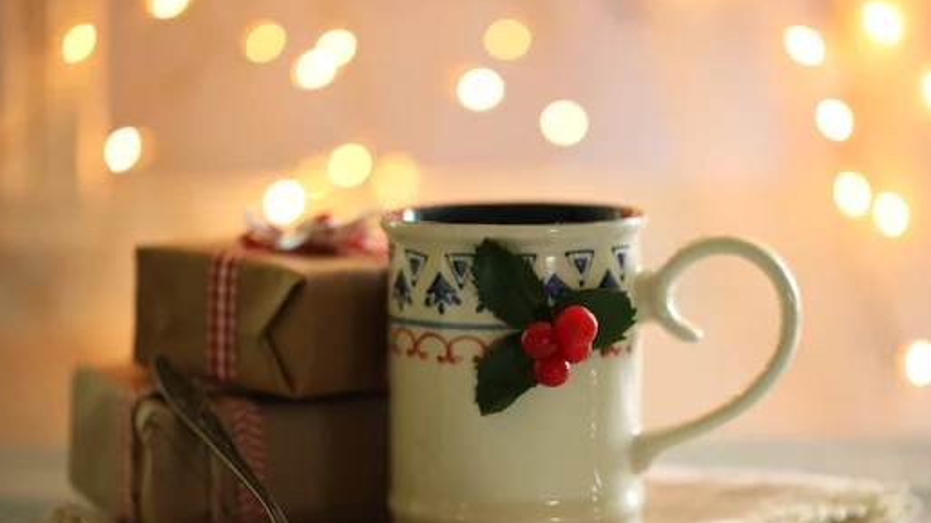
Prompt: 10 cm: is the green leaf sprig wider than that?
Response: No

